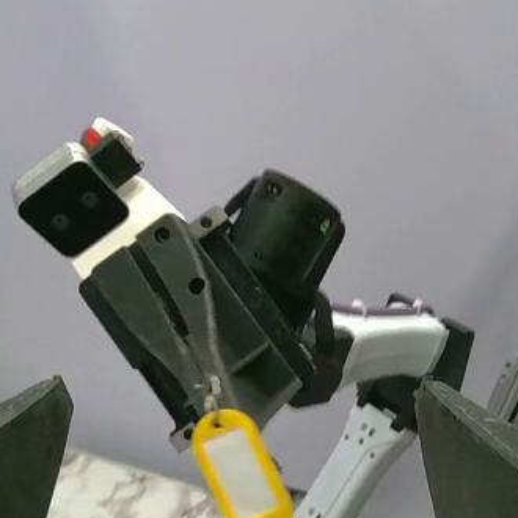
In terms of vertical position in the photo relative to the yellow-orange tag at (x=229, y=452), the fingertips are further up.
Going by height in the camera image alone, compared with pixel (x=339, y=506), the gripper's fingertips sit higher.
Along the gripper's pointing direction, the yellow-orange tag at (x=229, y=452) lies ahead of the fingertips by 1.5 centimeters.
